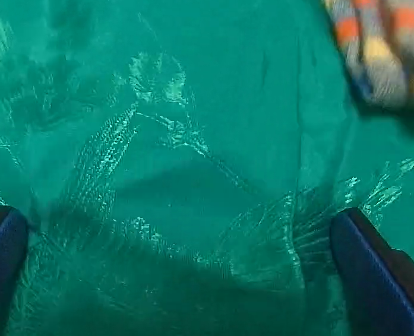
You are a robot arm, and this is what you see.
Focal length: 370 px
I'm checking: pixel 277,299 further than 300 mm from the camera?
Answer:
No
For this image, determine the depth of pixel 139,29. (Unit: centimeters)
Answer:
Around 12.7 cm
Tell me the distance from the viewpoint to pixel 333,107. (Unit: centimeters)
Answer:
Around 12.4 cm
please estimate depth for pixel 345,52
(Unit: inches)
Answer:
Around 5.2 in
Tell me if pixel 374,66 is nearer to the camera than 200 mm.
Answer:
Yes
